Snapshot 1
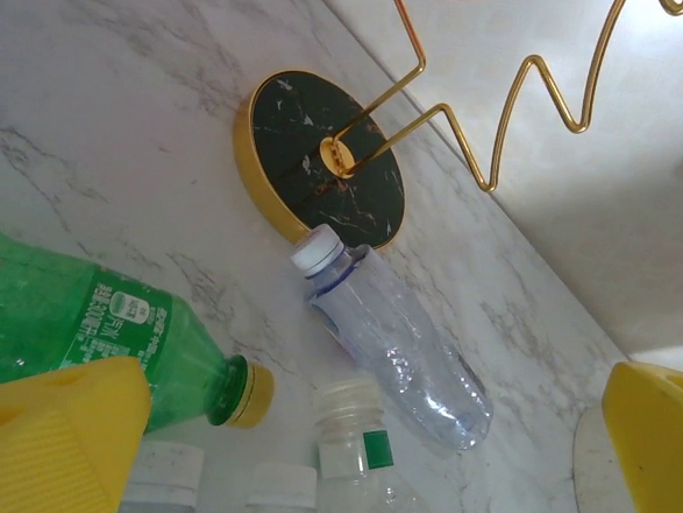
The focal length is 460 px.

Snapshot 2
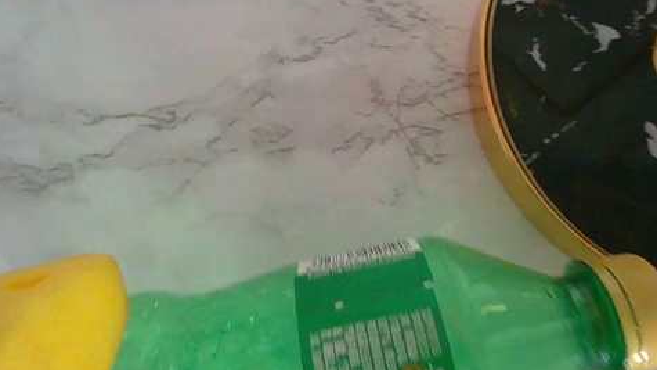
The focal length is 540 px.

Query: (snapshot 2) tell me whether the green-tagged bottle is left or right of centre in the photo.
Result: right
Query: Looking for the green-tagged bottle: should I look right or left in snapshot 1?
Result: left
